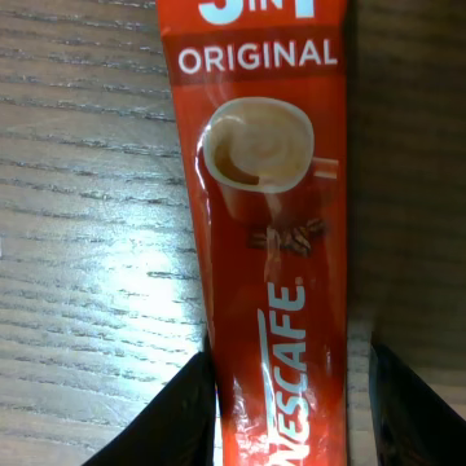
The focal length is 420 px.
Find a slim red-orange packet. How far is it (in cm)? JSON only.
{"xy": [251, 49], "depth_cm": 6.5}
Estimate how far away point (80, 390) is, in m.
0.100
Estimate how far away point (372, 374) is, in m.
0.086
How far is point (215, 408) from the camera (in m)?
0.094
